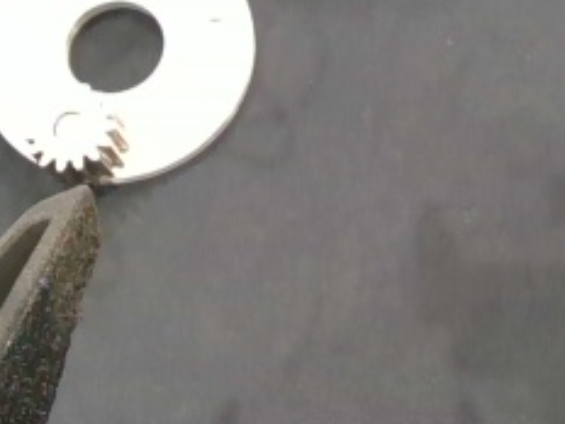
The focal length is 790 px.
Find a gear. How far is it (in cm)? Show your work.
Pixel: (84, 147)
Edges: (53, 170), (116, 115)
Size in pixels = sqrt((116 - 53)^2 + (170 - 115)^2) = 84 px
Physical size ≈ 3.9 cm
Distance from the camera = focal length * physical size / size in pixels = 790 * 3.9 / 84 = 36.7 cm
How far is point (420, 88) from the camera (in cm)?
38.9
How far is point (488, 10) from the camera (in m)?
0.398
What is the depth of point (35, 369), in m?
0.098
